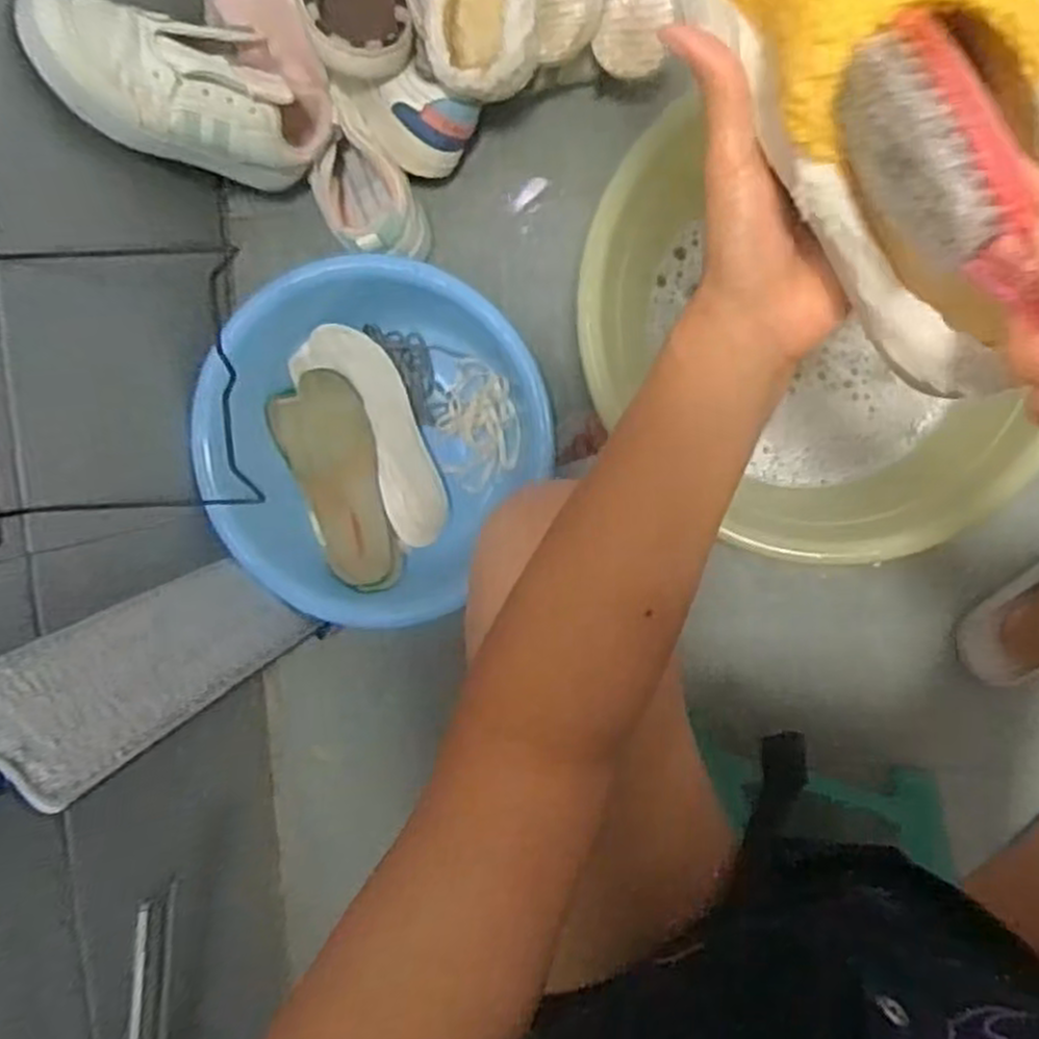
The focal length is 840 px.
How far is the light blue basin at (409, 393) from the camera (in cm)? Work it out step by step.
Endpoints: (372, 255), (372, 631)
Physical size ≈ 37.1 cm
Size in the image = 631 - 255 = 376 px
Distance = focal length · physical size / size in the image = 840 · 37.1 / 376 = 82.9 cm
